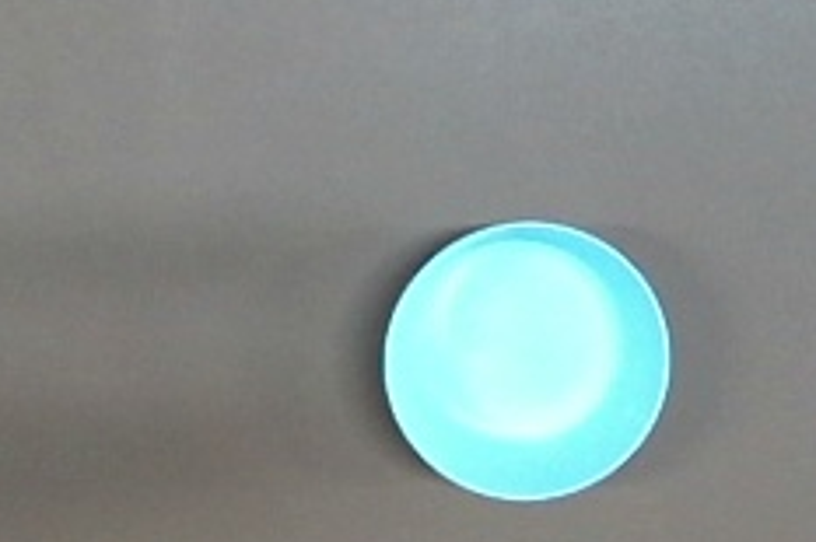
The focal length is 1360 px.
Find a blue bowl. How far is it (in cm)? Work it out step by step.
Position in the image: (530, 361)
Edges: (383, 361), (670, 361)
Apparent size = 670 - 383 = 287 px
Physical size ~ 12.4 cm
Depth = focal length * physical size / apparent size = 1360 * 12.4 / 287 = 58.8 cm
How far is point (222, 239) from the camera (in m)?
0.617
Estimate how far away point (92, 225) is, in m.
0.619
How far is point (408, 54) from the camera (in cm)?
60.3
